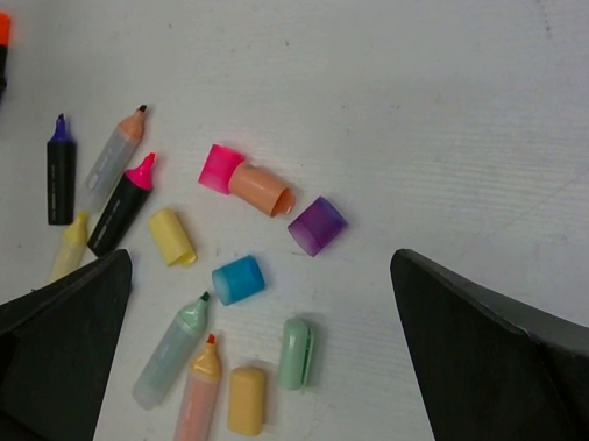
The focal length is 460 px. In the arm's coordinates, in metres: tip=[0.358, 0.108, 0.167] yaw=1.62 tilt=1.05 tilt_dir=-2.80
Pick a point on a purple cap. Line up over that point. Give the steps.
Purple cap: at (320, 223)
Where the gripper would land: (372, 235)
Error right in the picture ≈ -0.027 m
Error up in the picture ≈ 0.007 m
Picture right, in the arm's axes = (cos(yaw), sin(yaw)) = (cos(1.62), sin(1.62)) = (-0.049, 0.999)
Picture up, in the arm's axes = (-sin(yaw), cos(yaw)) = (-0.999, -0.049)
Move = error right × picture right + error up × picture up = -0.027 × (-0.049, 0.999) + 0.007 × (-0.999, -0.049) = (-0.006, -0.027) m
New position = tip + move = (0.358, 0.108) + (-0.006, -0.027) = (0.352, 0.081) m
Length of the move = √((-0.006)² + (-0.027)²) = 0.028 m
Lined up to begin with (within 0.02 m)? 0.028 ≥ 0.02, so no
